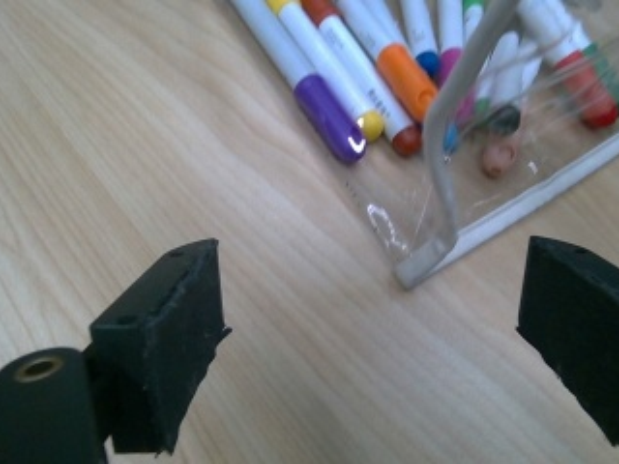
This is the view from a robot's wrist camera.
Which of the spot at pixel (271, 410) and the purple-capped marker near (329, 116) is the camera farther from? The purple-capped marker near (329, 116)
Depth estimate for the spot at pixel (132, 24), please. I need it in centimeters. About 22.3 centimeters
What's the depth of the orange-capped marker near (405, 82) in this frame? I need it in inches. About 7.9 inches
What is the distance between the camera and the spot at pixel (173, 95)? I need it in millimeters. About 206 millimeters
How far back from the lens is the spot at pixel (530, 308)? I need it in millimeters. About 89 millimeters
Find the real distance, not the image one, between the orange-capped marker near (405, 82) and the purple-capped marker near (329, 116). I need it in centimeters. About 4.1 centimeters
